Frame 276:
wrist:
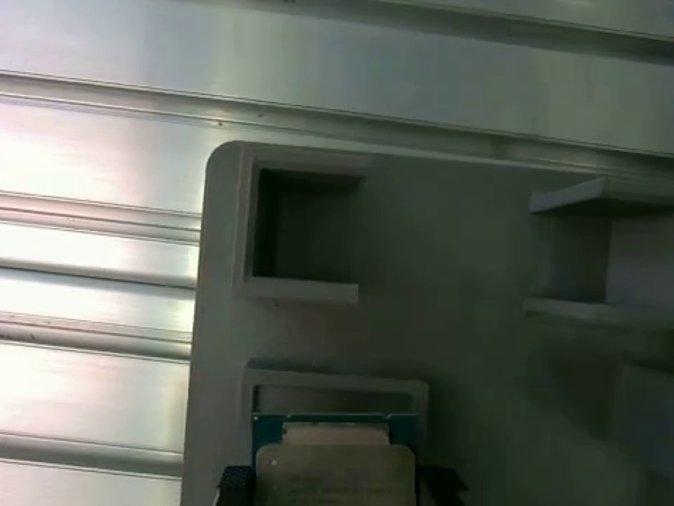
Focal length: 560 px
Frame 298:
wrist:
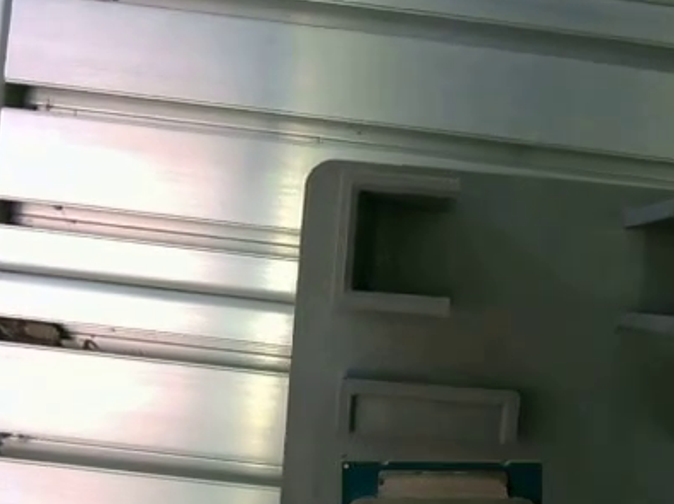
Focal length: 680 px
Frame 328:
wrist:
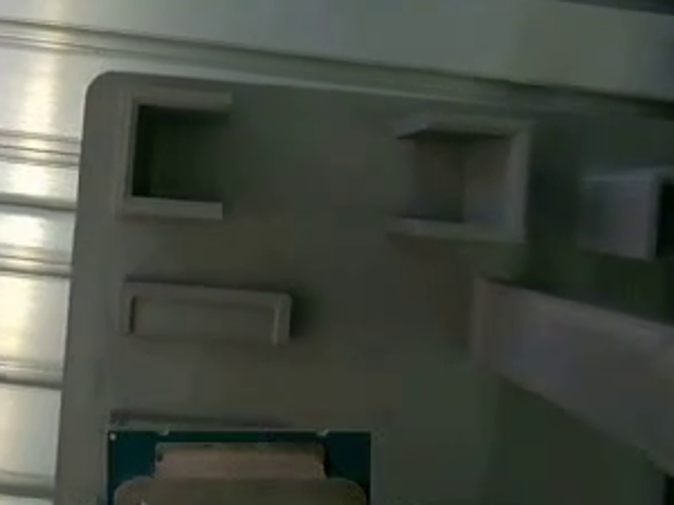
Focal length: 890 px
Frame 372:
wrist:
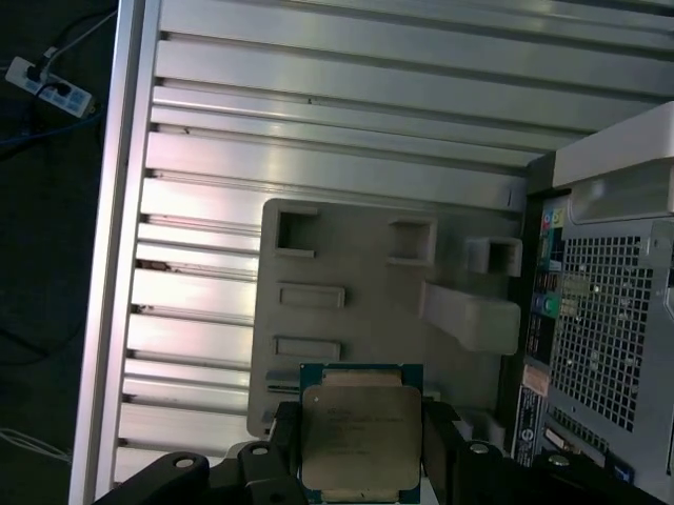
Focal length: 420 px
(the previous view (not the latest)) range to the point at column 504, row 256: 32.7 cm.
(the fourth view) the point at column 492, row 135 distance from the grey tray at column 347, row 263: 17.0 cm.
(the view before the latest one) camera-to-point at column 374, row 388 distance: 32.2 cm.
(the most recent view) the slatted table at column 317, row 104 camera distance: 36.6 cm.
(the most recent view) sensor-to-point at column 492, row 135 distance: 36.6 cm.
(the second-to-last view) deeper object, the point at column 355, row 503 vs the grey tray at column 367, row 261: The grey tray at column 367, row 261.
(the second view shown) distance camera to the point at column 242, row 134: 23.7 cm.
